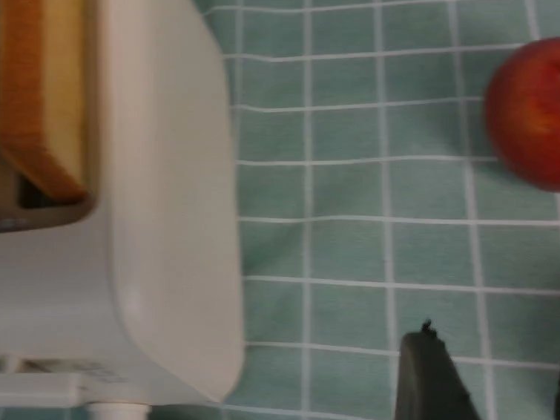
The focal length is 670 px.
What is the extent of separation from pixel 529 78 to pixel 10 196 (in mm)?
266

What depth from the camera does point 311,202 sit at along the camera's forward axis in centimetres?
43.4

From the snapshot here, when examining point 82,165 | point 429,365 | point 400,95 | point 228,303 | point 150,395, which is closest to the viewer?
point 429,365

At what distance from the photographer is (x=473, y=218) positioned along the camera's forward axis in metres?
0.409

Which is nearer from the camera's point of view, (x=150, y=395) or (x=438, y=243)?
(x=150, y=395)

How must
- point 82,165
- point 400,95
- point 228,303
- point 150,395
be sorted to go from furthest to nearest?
point 400,95, point 228,303, point 150,395, point 82,165

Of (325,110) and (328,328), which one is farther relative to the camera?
(325,110)

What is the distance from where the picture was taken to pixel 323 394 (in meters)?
0.381

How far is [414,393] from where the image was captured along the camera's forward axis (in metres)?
0.094

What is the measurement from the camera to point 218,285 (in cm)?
37.1

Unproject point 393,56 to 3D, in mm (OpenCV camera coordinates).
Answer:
(77, -105, 468)

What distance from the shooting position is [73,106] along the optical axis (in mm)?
257

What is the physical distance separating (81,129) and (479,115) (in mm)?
269

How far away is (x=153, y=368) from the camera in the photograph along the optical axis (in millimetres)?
297

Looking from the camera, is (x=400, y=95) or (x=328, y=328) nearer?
(x=328, y=328)

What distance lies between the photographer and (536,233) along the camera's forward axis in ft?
1.304

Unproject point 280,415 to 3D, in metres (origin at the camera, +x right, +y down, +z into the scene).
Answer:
(0.000, 0.116, 0.378)

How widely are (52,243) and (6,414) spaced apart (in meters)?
0.207

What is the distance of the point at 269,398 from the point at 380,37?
0.257 metres

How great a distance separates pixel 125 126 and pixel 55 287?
72mm

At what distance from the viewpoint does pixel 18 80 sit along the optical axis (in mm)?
235

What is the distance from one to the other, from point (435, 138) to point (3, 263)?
0.920 ft

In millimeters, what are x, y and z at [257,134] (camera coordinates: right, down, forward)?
(-16, -52, 462)
